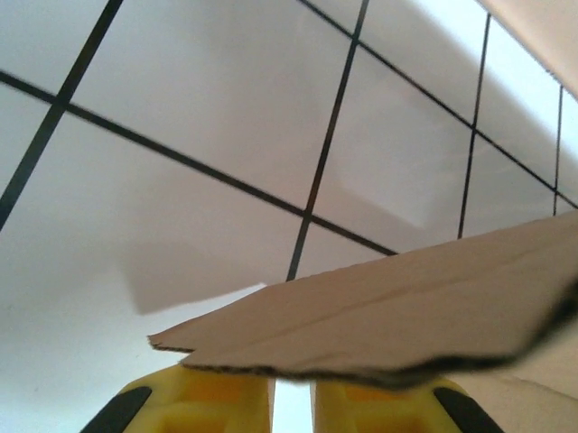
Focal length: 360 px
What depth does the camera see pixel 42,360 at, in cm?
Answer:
The depth is 10.5 cm.
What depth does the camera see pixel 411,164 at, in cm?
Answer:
The depth is 19.3 cm.
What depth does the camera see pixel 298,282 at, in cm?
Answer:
The depth is 14.0 cm.
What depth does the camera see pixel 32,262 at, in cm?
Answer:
The depth is 10.7 cm.
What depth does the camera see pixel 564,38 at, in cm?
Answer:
The depth is 28.8 cm.
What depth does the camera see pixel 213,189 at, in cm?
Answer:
The depth is 13.8 cm.
